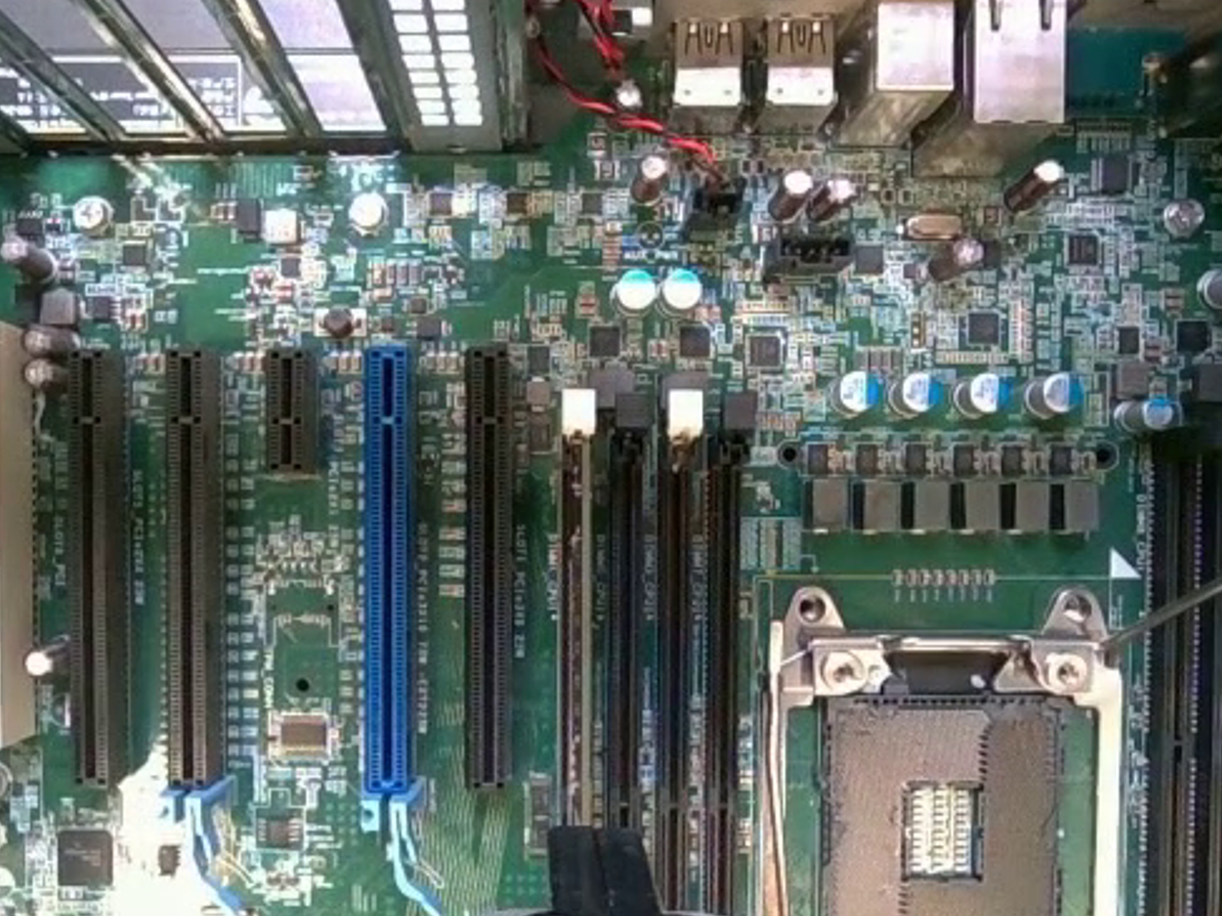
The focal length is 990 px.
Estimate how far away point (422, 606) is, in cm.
20.9
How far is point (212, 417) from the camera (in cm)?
20.5
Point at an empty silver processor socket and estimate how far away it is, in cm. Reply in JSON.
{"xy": [949, 796], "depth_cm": 20.7}
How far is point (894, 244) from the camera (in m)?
0.206
